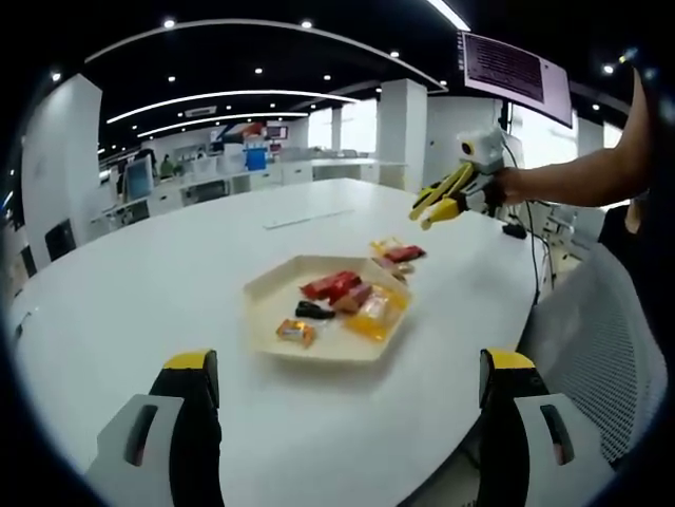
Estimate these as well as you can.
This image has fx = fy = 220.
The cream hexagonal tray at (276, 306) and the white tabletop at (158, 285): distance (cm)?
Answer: 27
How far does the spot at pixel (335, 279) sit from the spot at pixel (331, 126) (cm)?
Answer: 663
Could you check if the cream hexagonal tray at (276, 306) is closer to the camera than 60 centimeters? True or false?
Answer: true
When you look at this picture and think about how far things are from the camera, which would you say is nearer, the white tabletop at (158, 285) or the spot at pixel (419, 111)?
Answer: white tabletop at (158, 285)
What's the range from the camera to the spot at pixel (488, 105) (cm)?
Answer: 320
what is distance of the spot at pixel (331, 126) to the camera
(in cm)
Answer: 571
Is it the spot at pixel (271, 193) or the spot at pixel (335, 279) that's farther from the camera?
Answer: spot at pixel (271, 193)
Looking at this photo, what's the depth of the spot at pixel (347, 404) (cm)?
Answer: 17
